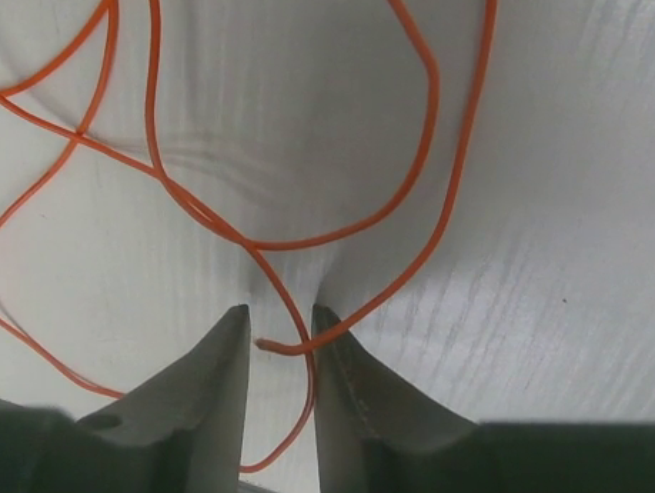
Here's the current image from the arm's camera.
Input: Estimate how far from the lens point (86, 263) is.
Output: 16.6 cm
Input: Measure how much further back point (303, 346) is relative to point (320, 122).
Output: 3.6 cm
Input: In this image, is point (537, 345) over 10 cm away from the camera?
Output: yes
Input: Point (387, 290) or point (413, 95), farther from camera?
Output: point (387, 290)
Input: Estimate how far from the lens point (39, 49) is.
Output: 12.9 cm
